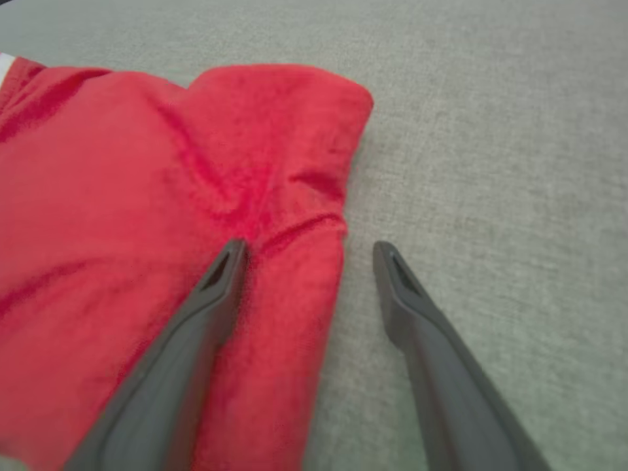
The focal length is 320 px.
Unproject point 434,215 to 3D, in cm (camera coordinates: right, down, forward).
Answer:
(4.1, -0.7, 10.8)

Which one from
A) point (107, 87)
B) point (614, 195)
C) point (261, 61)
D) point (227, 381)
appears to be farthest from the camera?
point (261, 61)

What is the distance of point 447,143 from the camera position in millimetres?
125

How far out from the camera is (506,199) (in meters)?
0.108

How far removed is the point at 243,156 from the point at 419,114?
0.077 meters

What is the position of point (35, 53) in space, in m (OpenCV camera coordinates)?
(-0.216, -0.141, 0.236)

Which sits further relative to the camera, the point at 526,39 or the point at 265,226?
the point at 526,39

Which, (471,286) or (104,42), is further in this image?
(104,42)

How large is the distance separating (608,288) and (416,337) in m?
0.063

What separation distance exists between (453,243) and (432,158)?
0.037m

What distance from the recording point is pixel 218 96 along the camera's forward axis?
123mm

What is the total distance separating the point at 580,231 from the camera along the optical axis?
3.89 inches

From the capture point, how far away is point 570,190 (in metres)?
0.107

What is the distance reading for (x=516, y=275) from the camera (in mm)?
94

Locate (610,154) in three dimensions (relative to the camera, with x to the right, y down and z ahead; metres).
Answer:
(0.108, -0.030, 0.114)

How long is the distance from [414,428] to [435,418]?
2.0cm

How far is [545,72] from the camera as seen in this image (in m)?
0.143

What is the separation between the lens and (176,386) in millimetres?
62

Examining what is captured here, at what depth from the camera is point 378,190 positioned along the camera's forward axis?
11.6 cm

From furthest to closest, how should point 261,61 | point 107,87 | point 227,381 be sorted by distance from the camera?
point 261,61 → point 107,87 → point 227,381

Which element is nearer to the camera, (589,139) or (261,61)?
(589,139)

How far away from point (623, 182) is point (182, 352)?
0.146 meters

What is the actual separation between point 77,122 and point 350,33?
0.148 m
